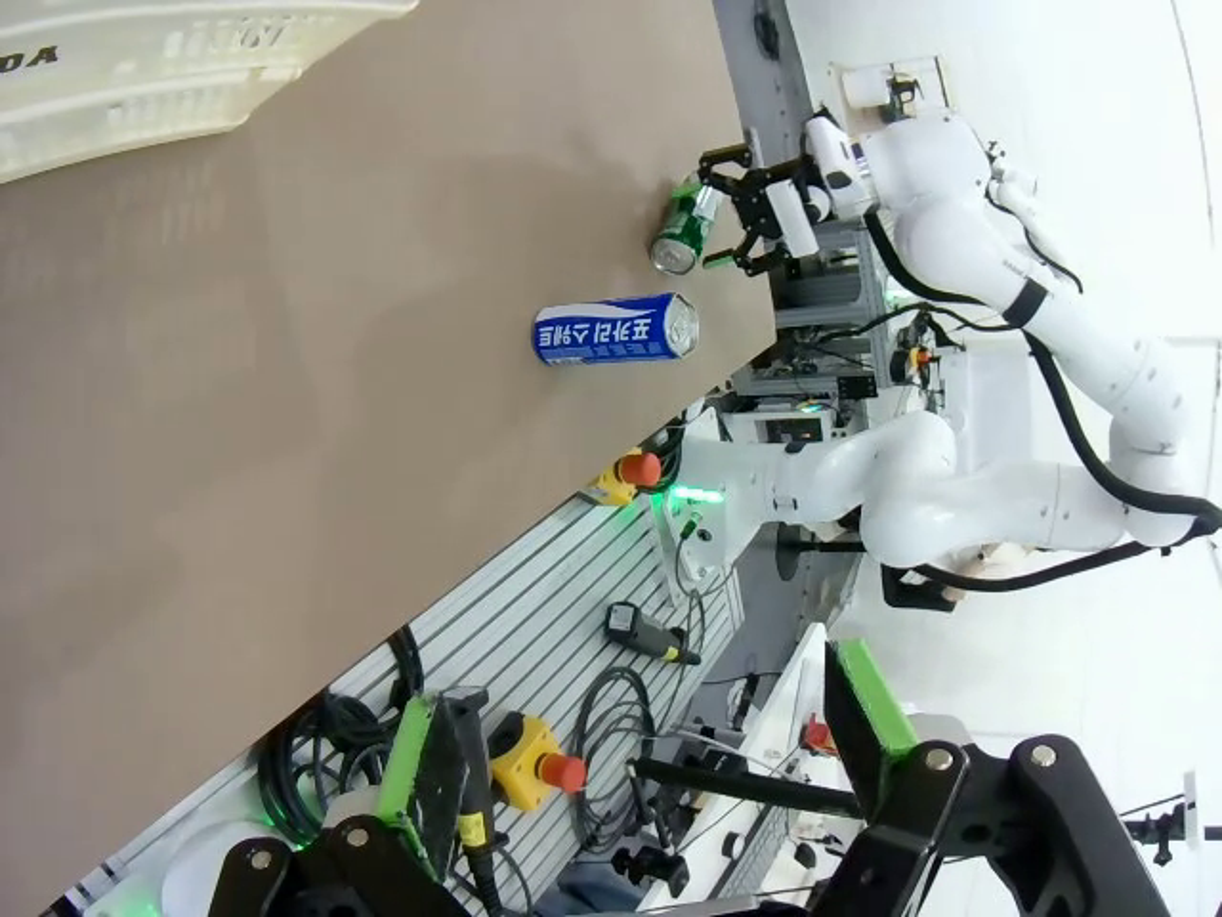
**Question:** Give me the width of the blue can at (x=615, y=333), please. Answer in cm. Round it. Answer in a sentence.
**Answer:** The estimated width of the blue can at (x=615, y=333) is 5 centimetres.

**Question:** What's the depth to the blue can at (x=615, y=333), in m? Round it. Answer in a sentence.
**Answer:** The camera sees the blue can at (x=615, y=333) at a depth of 0.53 metres.

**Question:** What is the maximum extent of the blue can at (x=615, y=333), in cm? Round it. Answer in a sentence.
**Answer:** In the real world, the longest dimension of the blue can at (x=615, y=333) is about 14 centimetres.

